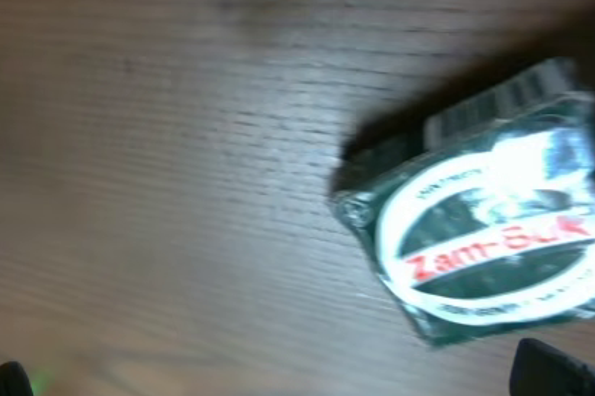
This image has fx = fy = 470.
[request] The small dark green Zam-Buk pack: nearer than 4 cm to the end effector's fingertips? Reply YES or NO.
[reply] NO.
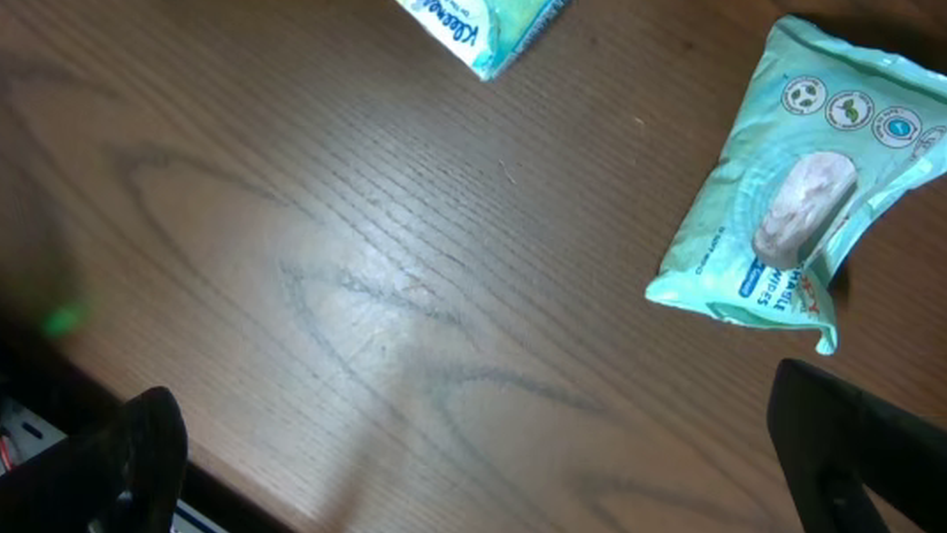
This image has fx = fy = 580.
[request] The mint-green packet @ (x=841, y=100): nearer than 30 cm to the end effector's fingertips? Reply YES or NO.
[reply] YES.
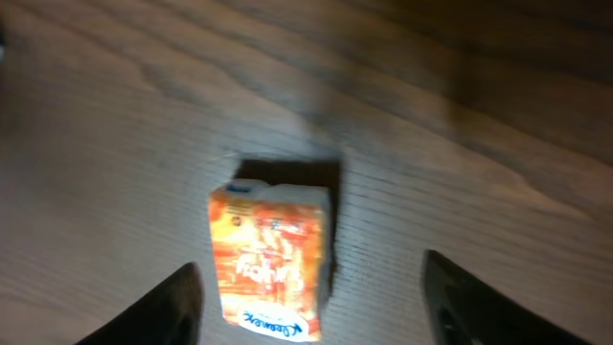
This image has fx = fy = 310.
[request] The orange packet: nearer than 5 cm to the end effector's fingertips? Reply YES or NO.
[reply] YES.
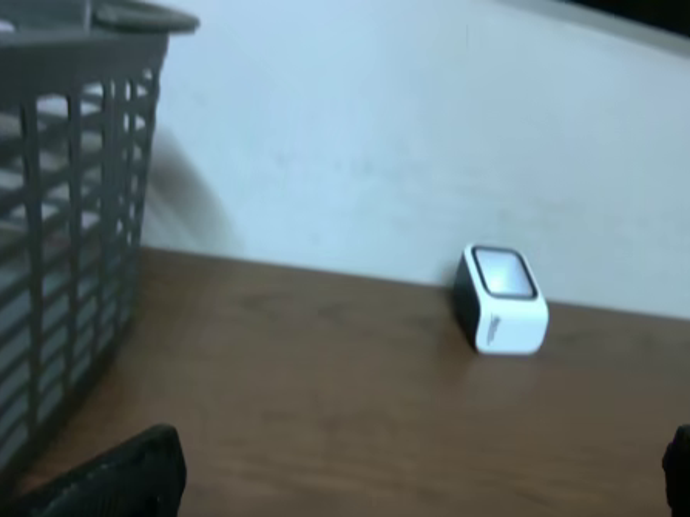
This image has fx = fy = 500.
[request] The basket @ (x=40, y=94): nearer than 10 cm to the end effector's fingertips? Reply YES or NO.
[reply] NO.
